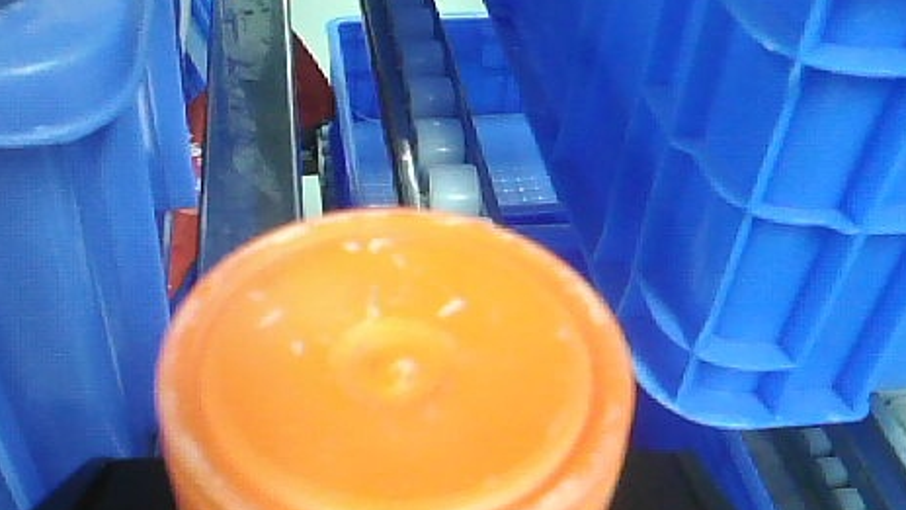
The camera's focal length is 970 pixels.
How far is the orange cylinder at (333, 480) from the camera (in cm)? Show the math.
Physical span: about 3.9 cm
Opposite edges: (170, 480), (619, 480)
Span in the image = 619 - 170 = 449 px
Depth = focal length * physical span / span in the image = 970 * 3.9 / 449 = 8.4 cm
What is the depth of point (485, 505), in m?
0.078
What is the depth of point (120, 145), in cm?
19.3
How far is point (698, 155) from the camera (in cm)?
27.2
